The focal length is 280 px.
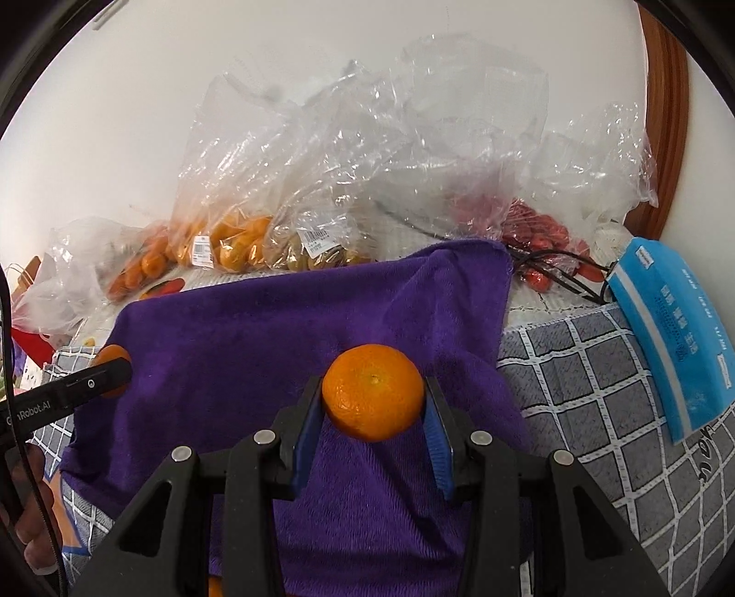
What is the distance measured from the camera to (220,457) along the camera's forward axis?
0.224 feet

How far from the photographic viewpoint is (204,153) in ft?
0.789

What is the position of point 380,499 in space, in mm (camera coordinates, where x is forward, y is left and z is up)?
(126, -4, -99)

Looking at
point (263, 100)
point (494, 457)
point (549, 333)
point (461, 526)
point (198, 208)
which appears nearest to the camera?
point (494, 457)

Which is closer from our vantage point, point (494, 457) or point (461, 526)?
point (494, 457)

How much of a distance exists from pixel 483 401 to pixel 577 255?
7.60 inches

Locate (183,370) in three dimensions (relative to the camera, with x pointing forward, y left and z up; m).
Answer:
(0.201, 0.164, -0.050)

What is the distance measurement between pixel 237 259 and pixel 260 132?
142 millimetres

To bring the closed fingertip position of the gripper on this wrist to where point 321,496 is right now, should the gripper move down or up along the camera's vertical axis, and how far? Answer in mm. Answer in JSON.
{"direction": "down", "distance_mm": 65}

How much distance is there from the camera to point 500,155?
154mm

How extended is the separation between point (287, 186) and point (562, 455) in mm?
306

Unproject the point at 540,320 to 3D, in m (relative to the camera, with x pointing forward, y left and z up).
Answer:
(0.193, -0.130, -0.007)

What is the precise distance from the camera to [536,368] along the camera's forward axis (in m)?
0.170

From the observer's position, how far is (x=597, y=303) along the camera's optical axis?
0.615 feet

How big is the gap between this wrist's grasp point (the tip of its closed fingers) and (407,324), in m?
0.068

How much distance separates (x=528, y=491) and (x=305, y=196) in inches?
10.35

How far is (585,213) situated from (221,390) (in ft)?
1.275

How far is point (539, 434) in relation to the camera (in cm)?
13.5

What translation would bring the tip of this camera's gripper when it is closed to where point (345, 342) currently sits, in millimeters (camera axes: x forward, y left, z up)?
(71, 21, 15)

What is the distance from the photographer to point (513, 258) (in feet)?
0.728

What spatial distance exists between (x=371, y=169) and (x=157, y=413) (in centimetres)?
26.5

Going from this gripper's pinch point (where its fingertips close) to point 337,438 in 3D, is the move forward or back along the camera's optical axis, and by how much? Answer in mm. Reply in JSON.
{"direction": "forward", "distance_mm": 24}

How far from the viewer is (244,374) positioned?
194 mm

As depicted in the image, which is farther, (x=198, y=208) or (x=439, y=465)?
(x=198, y=208)

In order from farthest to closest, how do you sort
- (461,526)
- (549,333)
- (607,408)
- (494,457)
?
(549,333) > (607,408) > (461,526) > (494,457)

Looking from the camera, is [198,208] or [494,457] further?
[198,208]

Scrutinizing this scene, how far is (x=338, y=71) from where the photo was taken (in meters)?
0.230
